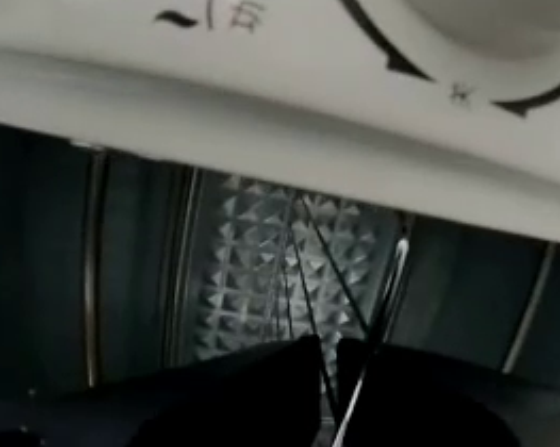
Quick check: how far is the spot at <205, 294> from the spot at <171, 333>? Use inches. approx. 2 inches
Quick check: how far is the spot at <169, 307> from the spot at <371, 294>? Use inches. approx. 8 inches
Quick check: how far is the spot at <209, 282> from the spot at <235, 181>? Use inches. approx. 4 inches
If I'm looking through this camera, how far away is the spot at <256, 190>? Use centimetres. approx. 30 centimetres
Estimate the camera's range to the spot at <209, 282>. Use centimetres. approx. 32 centimetres
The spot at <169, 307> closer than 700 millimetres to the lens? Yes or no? yes
